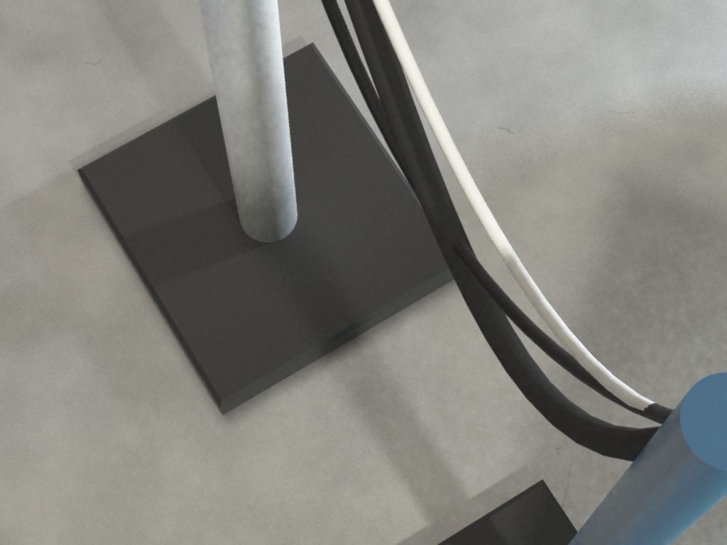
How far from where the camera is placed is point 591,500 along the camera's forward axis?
61.0 cm

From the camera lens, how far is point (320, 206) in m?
0.636

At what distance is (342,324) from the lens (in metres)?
0.618

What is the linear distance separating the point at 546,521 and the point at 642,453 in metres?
0.285

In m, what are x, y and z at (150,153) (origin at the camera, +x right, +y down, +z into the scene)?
(-0.090, -0.050, 0.643)

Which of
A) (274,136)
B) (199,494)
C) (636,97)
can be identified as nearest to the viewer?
(274,136)

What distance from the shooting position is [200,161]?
642mm

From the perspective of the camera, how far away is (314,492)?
2.002 ft

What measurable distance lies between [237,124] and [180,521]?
17.3 cm

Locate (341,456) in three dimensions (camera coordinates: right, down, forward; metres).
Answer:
(-0.009, 0.074, 0.615)

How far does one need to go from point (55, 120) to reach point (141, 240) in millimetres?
77

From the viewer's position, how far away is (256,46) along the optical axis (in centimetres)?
47.3

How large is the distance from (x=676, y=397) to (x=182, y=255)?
0.211 metres

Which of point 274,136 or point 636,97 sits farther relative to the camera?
point 636,97

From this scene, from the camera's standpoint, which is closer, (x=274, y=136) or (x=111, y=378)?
(x=274, y=136)

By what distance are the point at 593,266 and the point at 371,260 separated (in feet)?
0.313

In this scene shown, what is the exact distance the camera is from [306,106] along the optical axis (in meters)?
0.651

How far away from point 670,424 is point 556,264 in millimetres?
362

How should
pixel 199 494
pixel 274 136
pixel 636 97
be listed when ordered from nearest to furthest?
pixel 274 136 < pixel 199 494 < pixel 636 97

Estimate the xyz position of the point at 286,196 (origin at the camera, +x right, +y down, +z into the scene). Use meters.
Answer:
(-0.030, -0.030, 0.595)

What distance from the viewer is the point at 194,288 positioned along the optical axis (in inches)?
24.54

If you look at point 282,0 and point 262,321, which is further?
point 282,0

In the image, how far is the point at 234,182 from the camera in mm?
585
